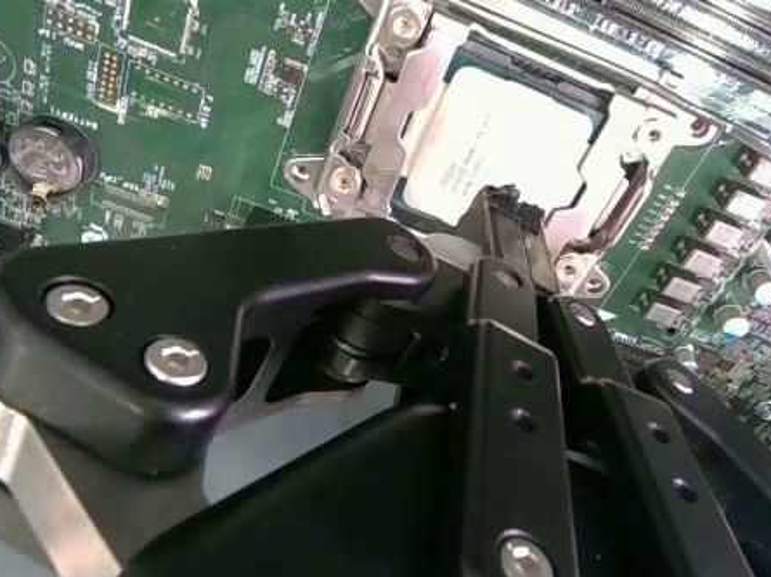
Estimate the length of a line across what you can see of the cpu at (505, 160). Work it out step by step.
Physical size ≈ 4.5 cm
Edge pixels: (421, 128), (577, 188)
Size in pixels = √((577 - 421)² + (188 - 128)²) = 167 px
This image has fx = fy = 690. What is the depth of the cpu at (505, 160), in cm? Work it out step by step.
Distance from the camera = focal length · physical size / size in pixels = 690 · 4.5 / 167 = 18.6 cm
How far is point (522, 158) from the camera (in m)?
0.18
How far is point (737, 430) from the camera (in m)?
0.12
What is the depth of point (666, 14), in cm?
16.4
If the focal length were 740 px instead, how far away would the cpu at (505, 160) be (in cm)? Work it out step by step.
Distance from the camera = focal length · physical size / size in pixels = 740 · 4.5 / 167 = 19.9 cm
